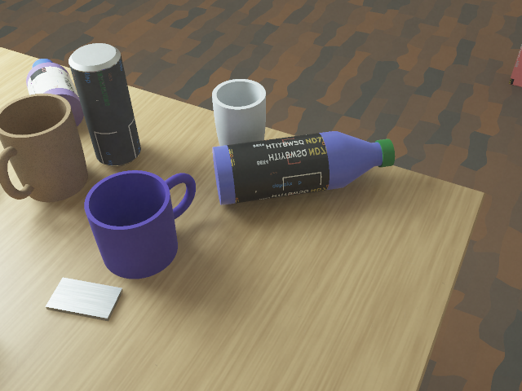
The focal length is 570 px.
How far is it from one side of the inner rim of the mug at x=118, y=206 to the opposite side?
Approx. 7.0 cm

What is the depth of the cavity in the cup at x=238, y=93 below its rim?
Approx. 8.3 cm

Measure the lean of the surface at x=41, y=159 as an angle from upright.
Approx. 1°

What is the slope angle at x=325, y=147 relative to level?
Approx. 20°

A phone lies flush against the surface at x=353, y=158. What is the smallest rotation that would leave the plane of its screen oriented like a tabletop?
Approx. 55°

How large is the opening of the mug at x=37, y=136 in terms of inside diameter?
Approx. 6.8 cm

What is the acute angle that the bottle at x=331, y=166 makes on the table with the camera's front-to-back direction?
Approx. 81°

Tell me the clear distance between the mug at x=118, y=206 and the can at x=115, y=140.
Approx. 9.1 cm

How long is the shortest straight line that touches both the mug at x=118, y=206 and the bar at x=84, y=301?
Approx. 1.4 cm

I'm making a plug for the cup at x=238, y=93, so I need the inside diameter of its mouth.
Approx. 4.8 cm

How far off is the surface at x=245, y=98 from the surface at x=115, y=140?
Approx. 15.2 cm

